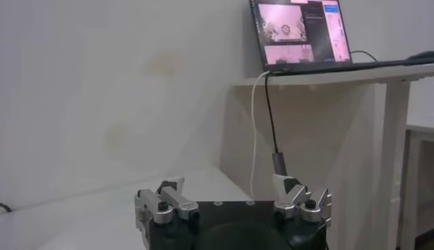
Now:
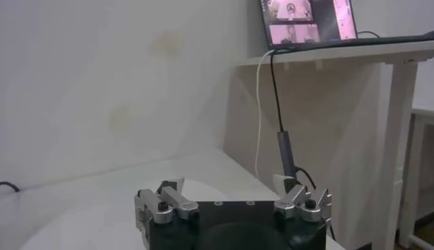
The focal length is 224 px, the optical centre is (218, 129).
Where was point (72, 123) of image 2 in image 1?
[68, 142]
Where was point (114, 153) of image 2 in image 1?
[109, 172]
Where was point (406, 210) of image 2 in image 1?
[406, 227]
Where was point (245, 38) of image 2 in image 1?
[241, 58]
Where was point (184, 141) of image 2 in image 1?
[180, 160]
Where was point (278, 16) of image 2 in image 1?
[273, 37]
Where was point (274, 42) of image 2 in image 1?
[269, 62]
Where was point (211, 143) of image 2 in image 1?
[208, 161]
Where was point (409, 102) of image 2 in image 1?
[403, 120]
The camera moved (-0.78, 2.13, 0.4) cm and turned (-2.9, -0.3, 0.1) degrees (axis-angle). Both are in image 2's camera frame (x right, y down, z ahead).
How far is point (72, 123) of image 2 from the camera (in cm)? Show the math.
Same point in image 1: (68, 142)
Lens distortion: small
With the camera's turn undone = (68, 142) rotated by (2.9, 0.3, -0.1) degrees = (70, 131)
Disparity in y = 131 - 123 = 8 px, too small to triangulate
Depth by eye ≈ 55.9 cm
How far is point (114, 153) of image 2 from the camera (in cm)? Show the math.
Same point in image 1: (109, 172)
Lens distortion: small
With the camera's turn undone = (109, 172) rotated by (2.9, 0.3, -0.1) degrees = (111, 160)
Disparity in y = 160 - 153 = 7 px, too small to triangulate
Depth by eye ≈ 61.0 cm
